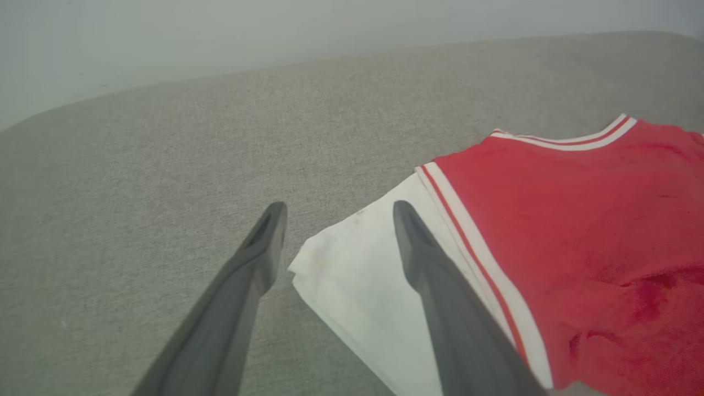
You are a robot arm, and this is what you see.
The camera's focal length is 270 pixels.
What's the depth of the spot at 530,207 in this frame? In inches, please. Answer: 8 inches
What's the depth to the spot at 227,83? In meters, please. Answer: 0.31 meters
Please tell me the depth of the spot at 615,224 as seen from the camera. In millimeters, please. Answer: 182 millimeters
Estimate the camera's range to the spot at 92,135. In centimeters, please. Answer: 26 centimeters
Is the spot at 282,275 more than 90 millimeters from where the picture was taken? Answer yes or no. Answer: yes
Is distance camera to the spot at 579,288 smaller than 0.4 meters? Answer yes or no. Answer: yes
